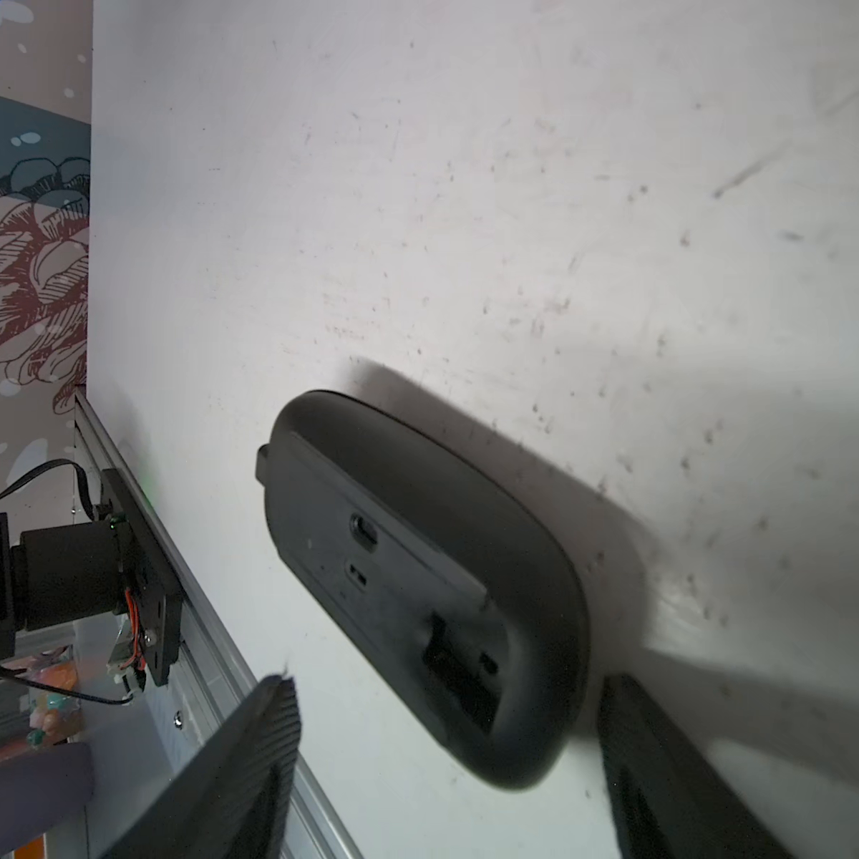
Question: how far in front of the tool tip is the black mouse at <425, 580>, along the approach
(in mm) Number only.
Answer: 13

